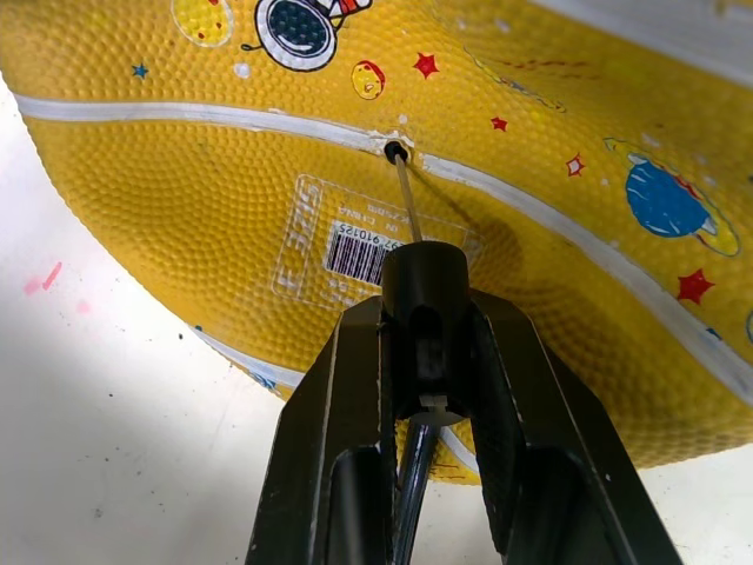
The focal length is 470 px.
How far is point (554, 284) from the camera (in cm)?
9.5
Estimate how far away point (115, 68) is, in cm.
10.0
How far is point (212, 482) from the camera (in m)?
0.188
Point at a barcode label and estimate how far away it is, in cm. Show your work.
Pixel: (357, 252)
Opposite edges: (353, 277), (368, 231)
Apparent span = √((368 − 353)² + (277 − 231)²) = 48 px
True span ≈ 1.2 cm
Distance = focal length × true span ÷ apparent span = 470 × 1.2 ÷ 48 = 11.8 cm
